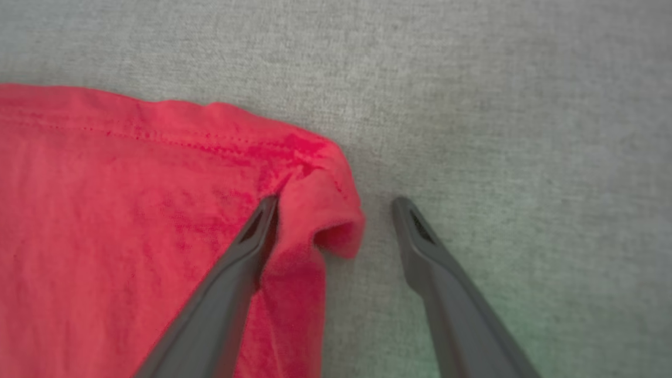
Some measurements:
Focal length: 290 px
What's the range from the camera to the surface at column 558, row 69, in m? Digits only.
0.102
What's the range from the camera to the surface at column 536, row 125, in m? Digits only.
0.103
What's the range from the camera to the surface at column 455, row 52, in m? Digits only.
0.110
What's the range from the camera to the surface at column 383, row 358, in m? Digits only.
0.100
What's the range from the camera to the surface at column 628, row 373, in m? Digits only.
0.090
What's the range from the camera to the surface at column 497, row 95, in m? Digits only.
0.107
